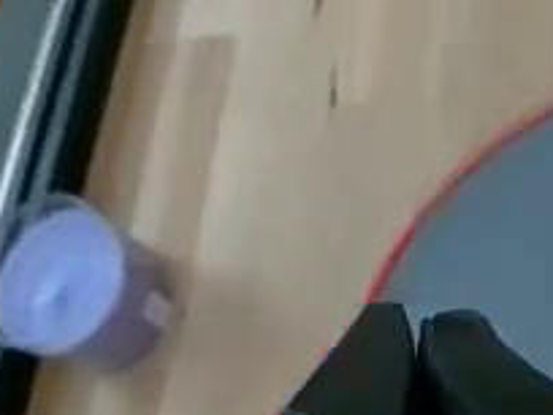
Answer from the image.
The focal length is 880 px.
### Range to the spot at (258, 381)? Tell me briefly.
It's 282mm away.

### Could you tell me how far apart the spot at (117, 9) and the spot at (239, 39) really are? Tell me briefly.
~61mm

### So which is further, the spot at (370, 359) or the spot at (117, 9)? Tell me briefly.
The farther one is the spot at (117, 9).

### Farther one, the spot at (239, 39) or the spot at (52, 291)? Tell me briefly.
The spot at (239, 39) is further.

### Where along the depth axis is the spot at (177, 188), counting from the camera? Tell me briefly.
The depth is 326mm.

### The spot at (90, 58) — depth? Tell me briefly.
I'd say 354mm.

